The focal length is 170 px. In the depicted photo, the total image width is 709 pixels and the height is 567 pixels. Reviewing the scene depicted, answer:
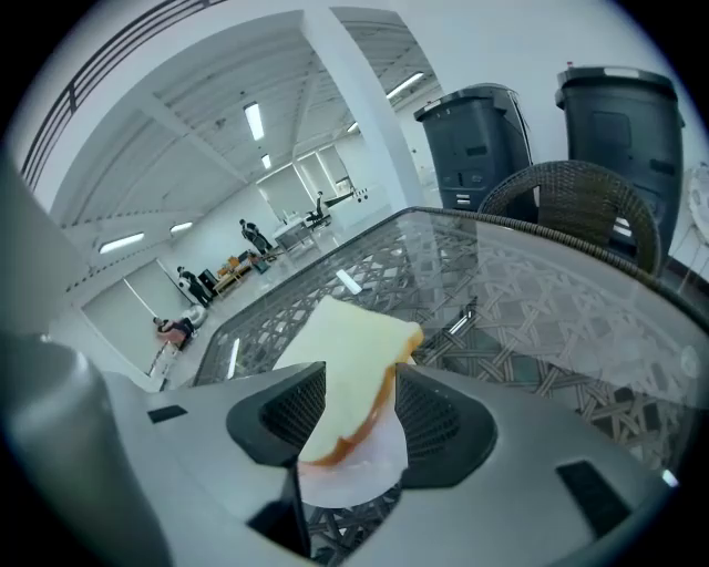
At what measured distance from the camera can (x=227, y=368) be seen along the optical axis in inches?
9.67

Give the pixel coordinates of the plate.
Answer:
(365,470)

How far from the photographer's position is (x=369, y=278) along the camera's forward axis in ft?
0.906

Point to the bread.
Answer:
[348, 354]

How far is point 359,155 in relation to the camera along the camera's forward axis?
485.6 centimetres

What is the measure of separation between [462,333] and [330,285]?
0.758 feet

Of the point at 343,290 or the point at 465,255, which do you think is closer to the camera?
the point at 465,255

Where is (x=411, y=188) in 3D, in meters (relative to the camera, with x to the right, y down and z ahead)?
(0.444, -0.759, 1.212)

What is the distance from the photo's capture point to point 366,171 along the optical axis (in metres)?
5.152

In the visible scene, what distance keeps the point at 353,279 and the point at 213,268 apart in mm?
6393

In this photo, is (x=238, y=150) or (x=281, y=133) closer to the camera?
(x=238, y=150)

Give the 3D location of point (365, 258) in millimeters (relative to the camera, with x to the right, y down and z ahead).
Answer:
(17, -48, 327)

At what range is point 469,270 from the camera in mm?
183

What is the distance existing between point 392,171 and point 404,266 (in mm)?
1224

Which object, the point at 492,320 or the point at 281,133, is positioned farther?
the point at 281,133

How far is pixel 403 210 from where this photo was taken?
1.304 ft

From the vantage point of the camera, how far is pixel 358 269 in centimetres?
30.9

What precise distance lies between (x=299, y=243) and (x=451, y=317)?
418.9cm

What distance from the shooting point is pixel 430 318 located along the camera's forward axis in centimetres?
16.9
